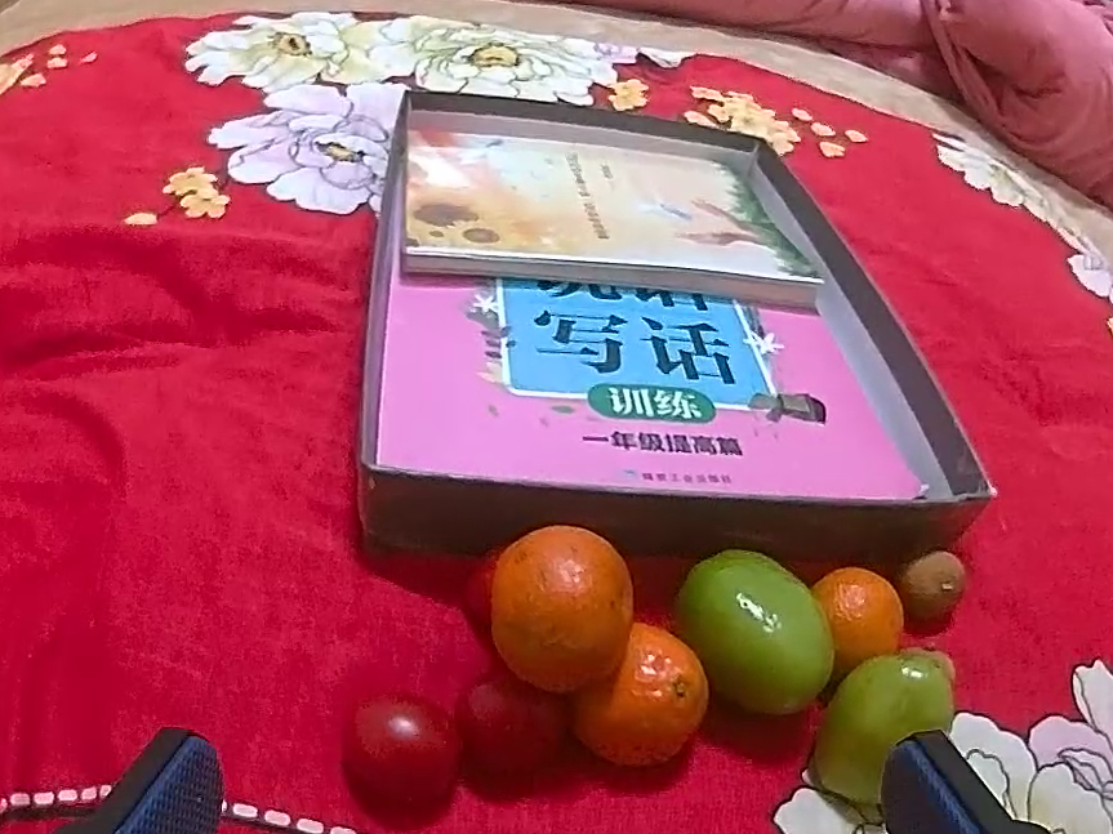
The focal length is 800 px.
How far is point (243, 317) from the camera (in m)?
0.304
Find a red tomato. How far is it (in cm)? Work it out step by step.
Location: (400, 745)
Edge pixels: (345, 747), (459, 763)
Apparent size = √((459 - 345)² + (763 - 747)²) = 115 px
Real size ≈ 2.9 cm
Depth = focal length × real size / apparent size = 800 × 2.9 / 115 = 20.2 cm
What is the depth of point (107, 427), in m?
0.243
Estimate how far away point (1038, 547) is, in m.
0.293
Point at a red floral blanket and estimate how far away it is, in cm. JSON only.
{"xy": [7, 495], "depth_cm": 22.4}
